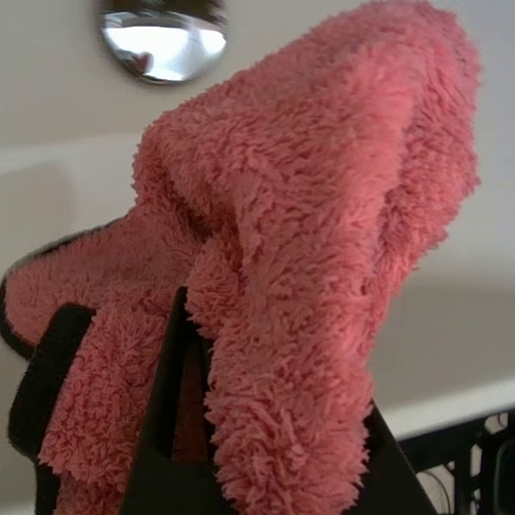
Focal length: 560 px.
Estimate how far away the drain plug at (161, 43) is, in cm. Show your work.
Real size: about 7.3 cm
Endpoints: (102, 43), (226, 43)
Size in the image = 226 - 102 = 124 px
Distance = focal length * real size / size in the image = 560 * 7.3 / 124 = 33.0 cm
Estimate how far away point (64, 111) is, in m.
0.303
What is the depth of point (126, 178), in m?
0.319
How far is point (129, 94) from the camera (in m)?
0.313
